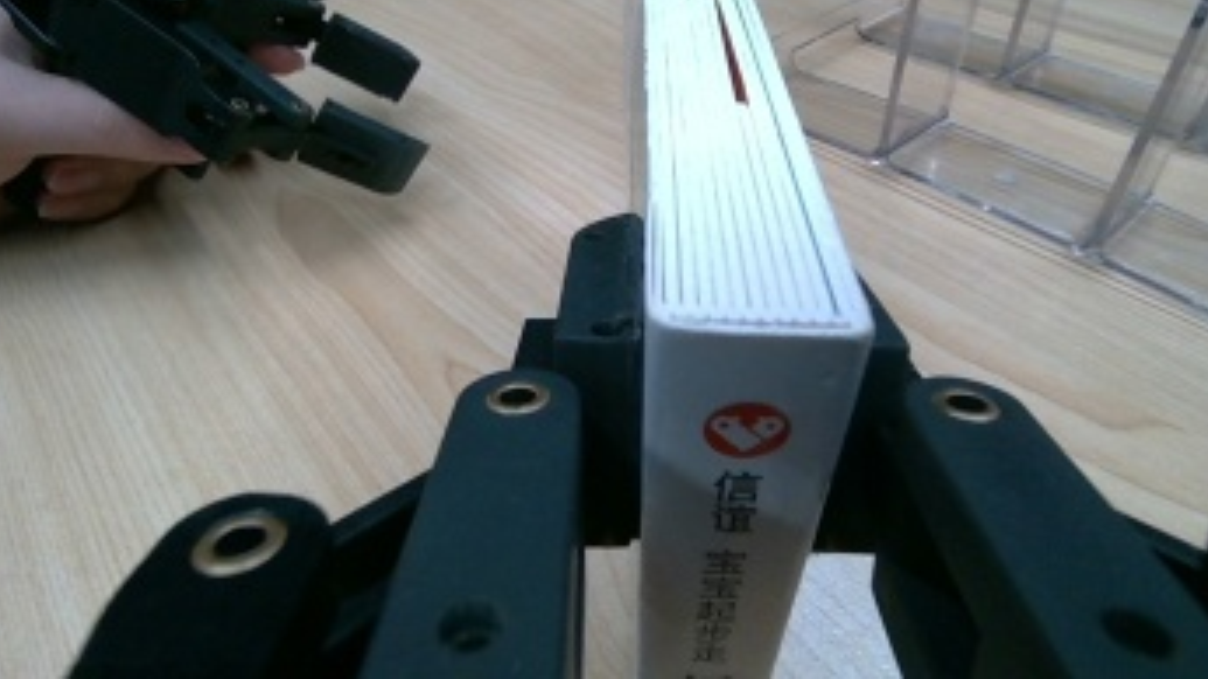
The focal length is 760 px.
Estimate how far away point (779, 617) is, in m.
0.09
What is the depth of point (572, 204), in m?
0.29
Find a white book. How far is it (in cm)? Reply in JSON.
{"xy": [744, 243], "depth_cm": 7.2}
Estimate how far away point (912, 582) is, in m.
0.07
